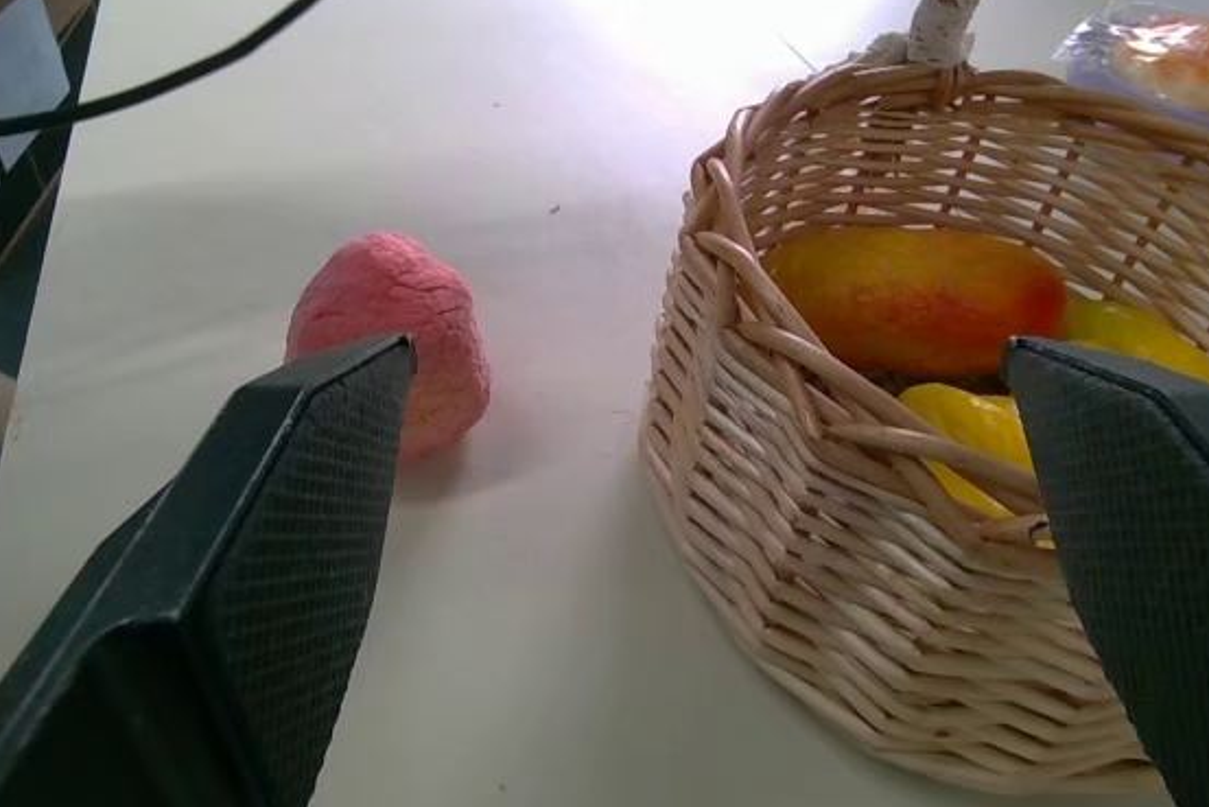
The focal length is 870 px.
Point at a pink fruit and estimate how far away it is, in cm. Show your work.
Pixel: (381, 287)
Opposite edges: (320, 270), (481, 413)
Size in the image = sqrt((481 - 320)**2 + (413 - 270)**2) = 215 px
Physical size ~ 6.1 cm
Depth = focal length * physical size / size in the image = 870 * 6.1 / 215 = 24.7 cm
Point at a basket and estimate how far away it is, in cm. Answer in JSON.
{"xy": [917, 617], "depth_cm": 17.9}
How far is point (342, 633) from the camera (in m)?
0.08
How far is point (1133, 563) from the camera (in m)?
0.08
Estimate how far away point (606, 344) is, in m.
0.31
